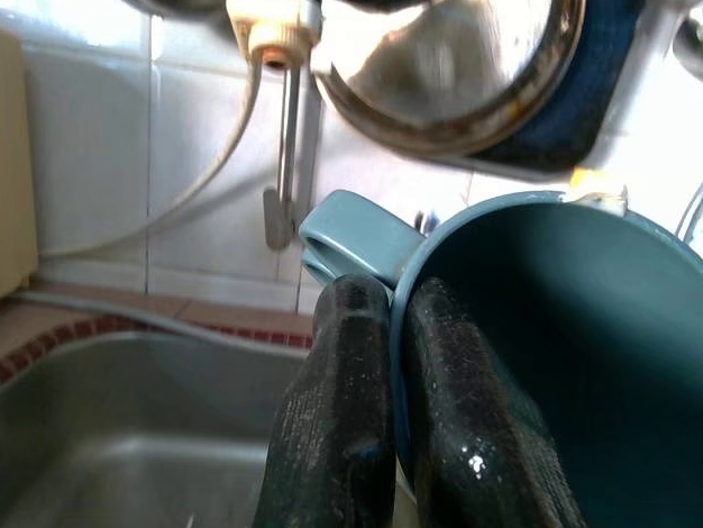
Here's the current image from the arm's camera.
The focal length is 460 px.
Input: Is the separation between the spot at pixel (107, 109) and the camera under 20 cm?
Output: No
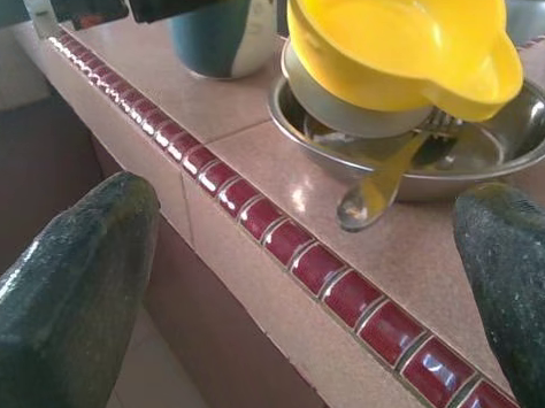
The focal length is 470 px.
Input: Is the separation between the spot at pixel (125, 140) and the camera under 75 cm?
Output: Yes
